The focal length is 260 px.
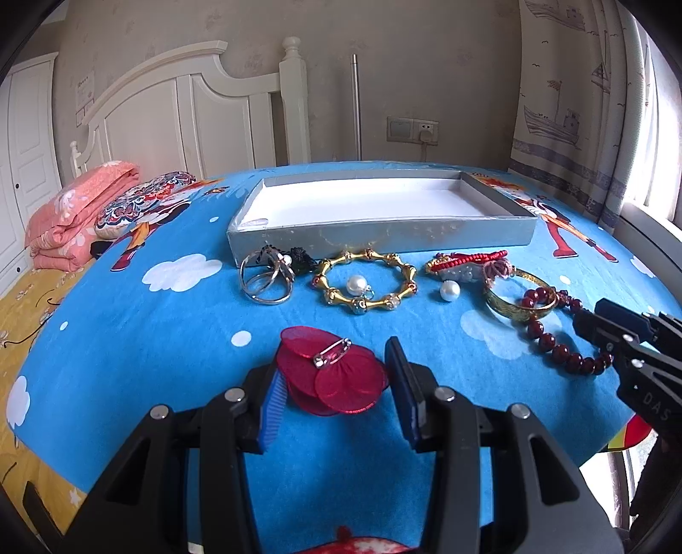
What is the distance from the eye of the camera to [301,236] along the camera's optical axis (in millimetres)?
196

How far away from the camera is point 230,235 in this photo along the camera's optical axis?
0.189 meters

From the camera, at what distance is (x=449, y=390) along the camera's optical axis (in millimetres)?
76

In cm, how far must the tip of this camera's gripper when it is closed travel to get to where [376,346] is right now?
2.2

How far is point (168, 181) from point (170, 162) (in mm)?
382

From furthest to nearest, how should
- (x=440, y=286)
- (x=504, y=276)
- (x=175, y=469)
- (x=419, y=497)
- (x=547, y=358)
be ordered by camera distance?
(x=440, y=286), (x=504, y=276), (x=547, y=358), (x=419, y=497), (x=175, y=469)

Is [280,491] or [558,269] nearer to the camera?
[280,491]

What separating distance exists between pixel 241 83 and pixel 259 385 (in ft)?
3.201

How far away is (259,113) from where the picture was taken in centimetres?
73.5

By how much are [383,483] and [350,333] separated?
0.281 feet

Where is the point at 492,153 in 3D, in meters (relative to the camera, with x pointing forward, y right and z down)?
(0.743, 0.545, -0.456)

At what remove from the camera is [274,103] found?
721 millimetres

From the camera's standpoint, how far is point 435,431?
65mm

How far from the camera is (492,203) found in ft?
0.924

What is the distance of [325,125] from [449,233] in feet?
2.529

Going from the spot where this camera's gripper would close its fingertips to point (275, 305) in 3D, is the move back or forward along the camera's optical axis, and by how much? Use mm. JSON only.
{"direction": "forward", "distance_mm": 40}

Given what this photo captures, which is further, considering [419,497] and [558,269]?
[558,269]

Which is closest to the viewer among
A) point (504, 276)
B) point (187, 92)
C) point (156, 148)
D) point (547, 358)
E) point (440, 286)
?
point (547, 358)

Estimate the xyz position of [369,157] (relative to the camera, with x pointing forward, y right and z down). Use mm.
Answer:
(833, 102, -426)

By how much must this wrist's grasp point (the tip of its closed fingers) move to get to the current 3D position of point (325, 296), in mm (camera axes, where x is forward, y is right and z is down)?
(37, -9, -25)

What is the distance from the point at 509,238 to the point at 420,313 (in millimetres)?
144

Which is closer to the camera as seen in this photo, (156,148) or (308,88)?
(308,88)

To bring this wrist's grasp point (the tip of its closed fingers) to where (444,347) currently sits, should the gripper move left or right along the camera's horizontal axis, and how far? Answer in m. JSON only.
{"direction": "right", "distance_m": 0.059}

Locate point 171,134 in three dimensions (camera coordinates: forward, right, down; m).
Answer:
(0.788, -0.689, -0.596)

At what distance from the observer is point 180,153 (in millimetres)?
834

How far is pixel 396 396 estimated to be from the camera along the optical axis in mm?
94

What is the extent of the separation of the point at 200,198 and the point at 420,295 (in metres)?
0.385
